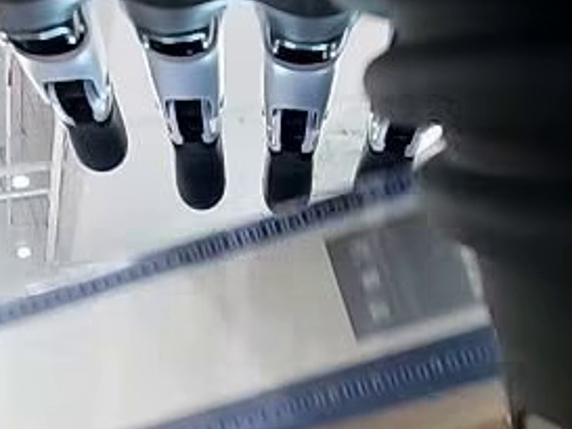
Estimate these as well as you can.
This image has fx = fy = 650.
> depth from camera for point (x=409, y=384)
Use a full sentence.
The distance between the lens and point (x=409, y=384) is 9.7 cm.
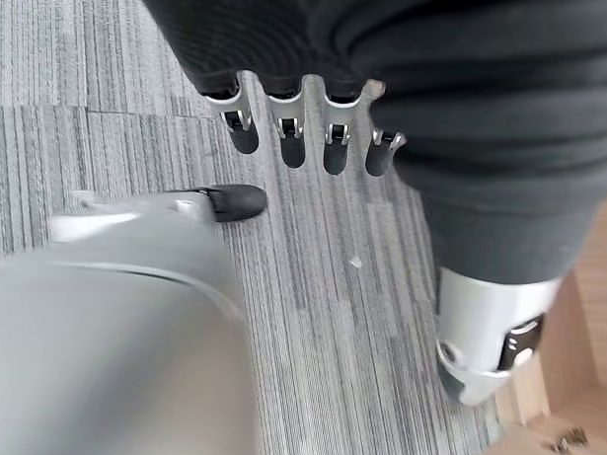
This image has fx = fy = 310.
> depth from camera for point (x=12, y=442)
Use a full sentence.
The distance between the lens and point (x=12, y=442) is 7.4 cm.
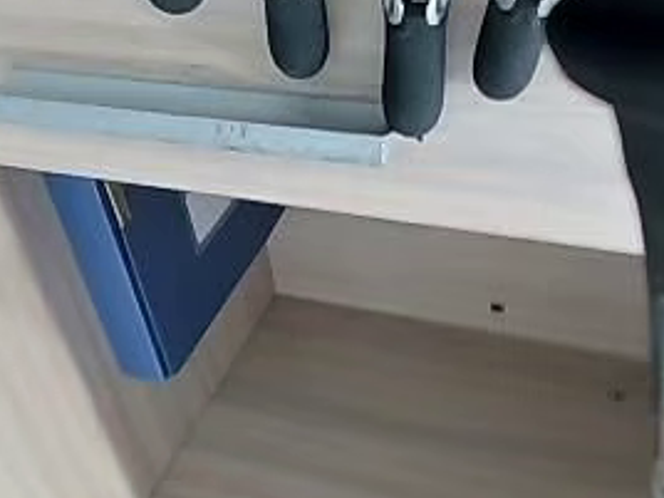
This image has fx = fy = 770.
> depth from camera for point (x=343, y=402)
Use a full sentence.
The distance between the lens and point (x=343, y=402) is 65.8 cm.
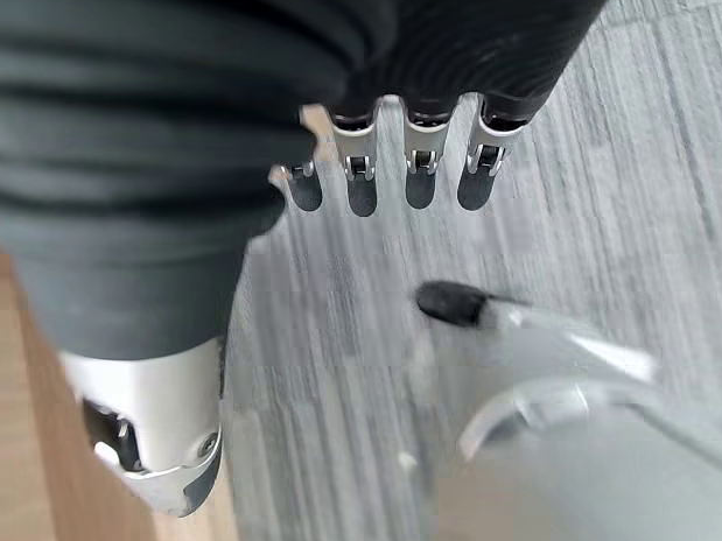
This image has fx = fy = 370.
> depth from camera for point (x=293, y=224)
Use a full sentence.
The distance between the lens and point (x=293, y=224) is 68.2 cm.
